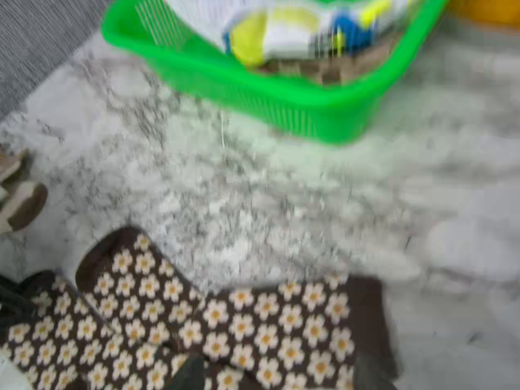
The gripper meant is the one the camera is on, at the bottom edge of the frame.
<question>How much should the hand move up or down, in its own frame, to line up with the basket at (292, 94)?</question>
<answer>Shift 2.9 inches up.</answer>
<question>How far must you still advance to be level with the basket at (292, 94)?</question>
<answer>6.5 inches more.</answer>
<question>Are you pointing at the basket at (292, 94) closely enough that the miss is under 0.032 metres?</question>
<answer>No.</answer>
